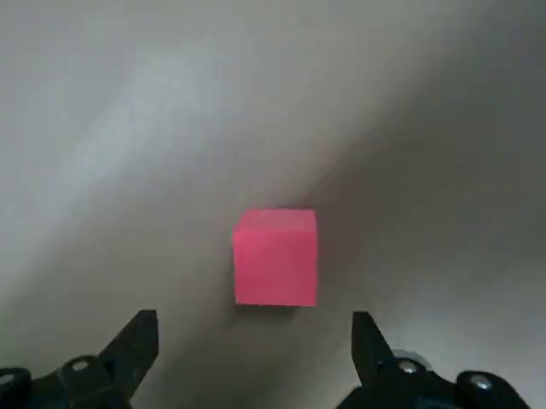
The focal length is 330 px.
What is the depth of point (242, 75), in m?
0.261
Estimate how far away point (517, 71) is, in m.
0.243
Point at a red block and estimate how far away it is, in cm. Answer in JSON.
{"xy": [275, 251], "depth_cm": 22.9}
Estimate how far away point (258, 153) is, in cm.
27.6
